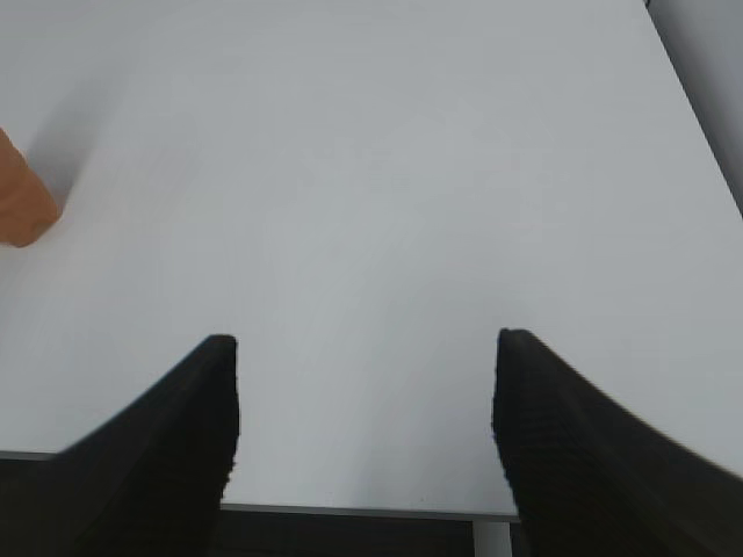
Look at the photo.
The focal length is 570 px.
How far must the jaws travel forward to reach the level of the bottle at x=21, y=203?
Roughly 31.5 cm ahead of the tips.
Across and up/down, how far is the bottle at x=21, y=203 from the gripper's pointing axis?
You'd move 25.4 cm to the left and 6.8 cm down.
